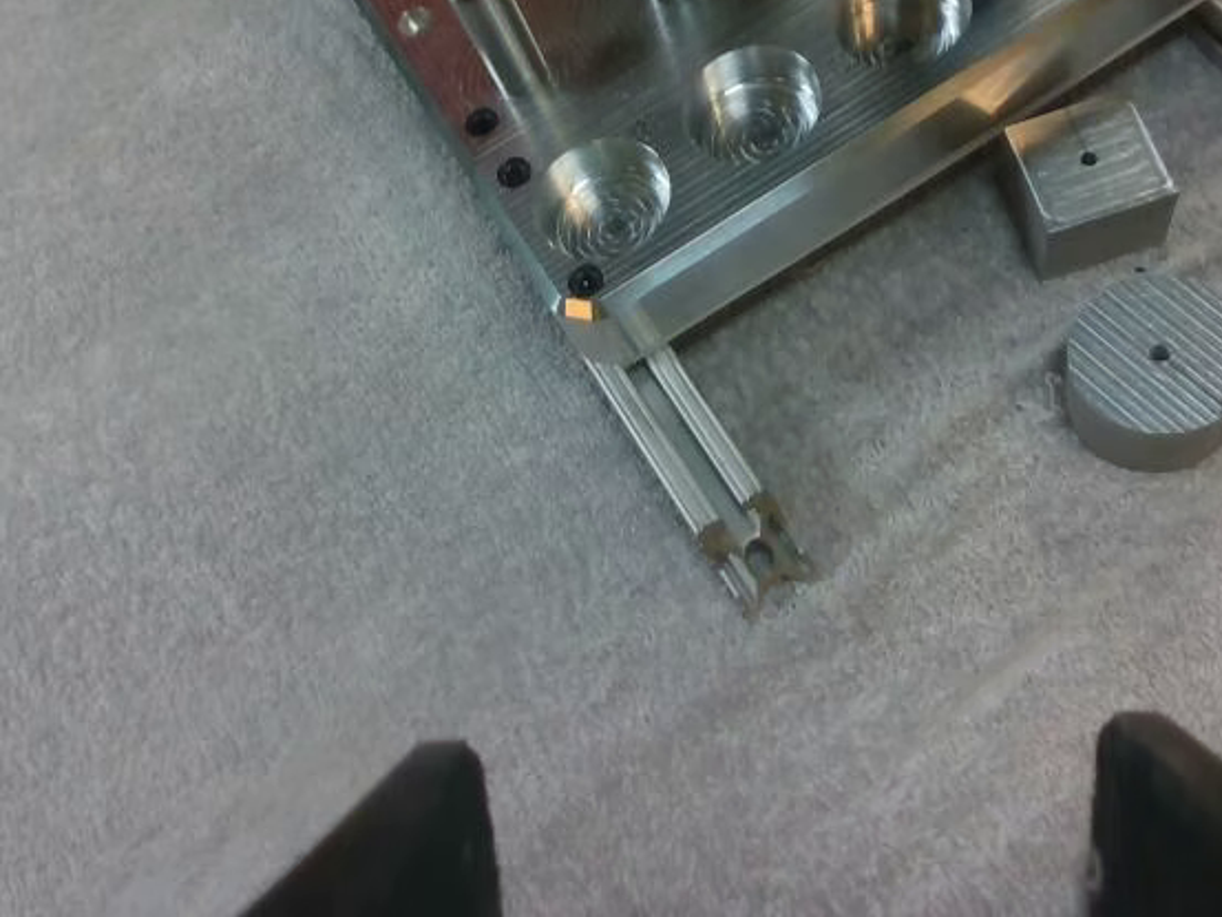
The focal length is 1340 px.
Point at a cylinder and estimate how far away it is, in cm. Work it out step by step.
Location: (482, 1)
Opposite edges: (471, 39), (522, 14)
Size in the image = sqrt((522 - 471)^2 + (39 - 14)^2) = 57 px
Actual size ≈ 1.7 cm
Depth = focal length * actual size / size in the image = 1340 * 1.7 / 57 = 40.0 cm
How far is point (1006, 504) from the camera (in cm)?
39.3
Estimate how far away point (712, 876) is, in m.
0.367
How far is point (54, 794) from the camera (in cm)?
41.1
